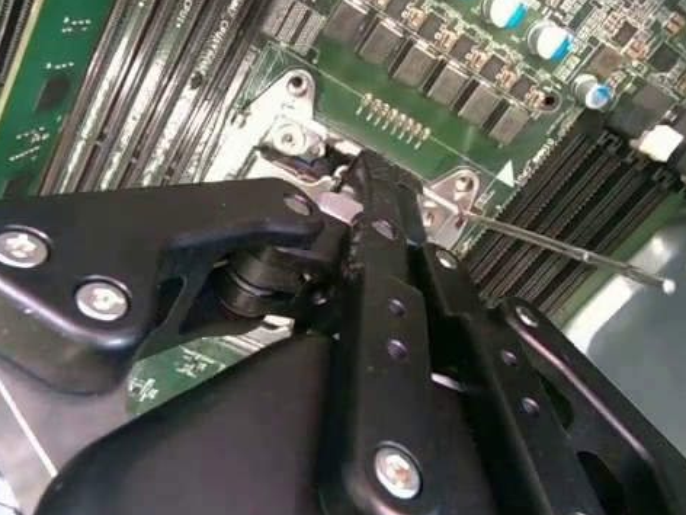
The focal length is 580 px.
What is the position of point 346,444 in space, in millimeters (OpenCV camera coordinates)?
(0, 20, 64)

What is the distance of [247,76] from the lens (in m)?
0.150

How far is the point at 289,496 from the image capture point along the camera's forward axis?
0.204 ft

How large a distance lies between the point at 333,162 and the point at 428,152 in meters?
0.027

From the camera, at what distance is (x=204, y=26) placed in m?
0.143

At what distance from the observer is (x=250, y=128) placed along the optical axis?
157mm

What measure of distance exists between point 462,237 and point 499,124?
0.040 meters

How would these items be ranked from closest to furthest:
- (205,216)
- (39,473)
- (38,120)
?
1. (39,473)
2. (205,216)
3. (38,120)

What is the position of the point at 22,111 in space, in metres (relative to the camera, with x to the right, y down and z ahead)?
(-0.073, -0.033, 0.128)

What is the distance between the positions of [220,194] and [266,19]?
2.50 inches

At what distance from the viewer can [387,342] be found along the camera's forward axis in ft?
0.274

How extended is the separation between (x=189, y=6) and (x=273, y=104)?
32 millimetres

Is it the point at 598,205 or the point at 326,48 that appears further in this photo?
the point at 598,205

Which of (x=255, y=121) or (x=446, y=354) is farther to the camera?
(x=255, y=121)

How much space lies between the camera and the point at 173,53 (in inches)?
5.75

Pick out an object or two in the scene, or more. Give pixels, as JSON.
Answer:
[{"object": "thin wire lever", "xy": [561, 248]}]

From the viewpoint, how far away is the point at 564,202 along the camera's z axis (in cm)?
17.1

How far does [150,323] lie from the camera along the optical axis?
7.1 cm
